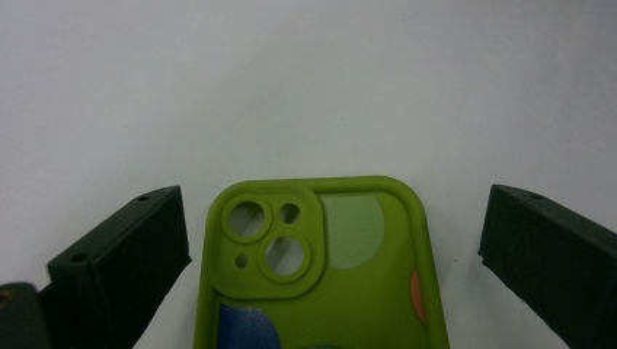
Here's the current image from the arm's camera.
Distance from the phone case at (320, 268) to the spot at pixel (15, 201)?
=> 13.2 centimeters
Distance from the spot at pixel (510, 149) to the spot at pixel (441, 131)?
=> 2.8 centimeters
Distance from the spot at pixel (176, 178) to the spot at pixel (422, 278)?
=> 10.2 centimeters
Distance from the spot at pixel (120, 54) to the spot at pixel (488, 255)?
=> 18.9 centimeters
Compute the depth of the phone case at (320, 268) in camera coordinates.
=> 10.1 centimeters
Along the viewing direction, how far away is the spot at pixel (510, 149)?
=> 13.1 centimeters
